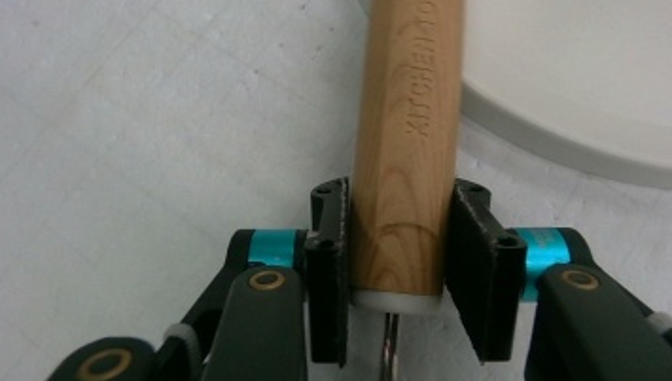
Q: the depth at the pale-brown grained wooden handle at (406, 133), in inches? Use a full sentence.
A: From where the picture was taken, the pale-brown grained wooden handle at (406, 133) is about 3.3 inches away.
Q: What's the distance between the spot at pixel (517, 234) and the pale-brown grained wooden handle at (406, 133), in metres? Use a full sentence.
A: The vector from the spot at pixel (517, 234) to the pale-brown grained wooden handle at (406, 133) has a length of 0.029 metres.
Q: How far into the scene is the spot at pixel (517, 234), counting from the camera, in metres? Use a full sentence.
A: The spot at pixel (517, 234) has a depth from the camera of 0.078 metres.
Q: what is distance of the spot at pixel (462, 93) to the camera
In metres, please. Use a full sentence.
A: The distance between the lens and the spot at pixel (462, 93) is 0.110 metres.
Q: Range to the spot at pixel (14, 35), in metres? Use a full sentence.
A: The camera is separated from the spot at pixel (14, 35) by 0.137 metres.
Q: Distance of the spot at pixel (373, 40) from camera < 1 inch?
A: no
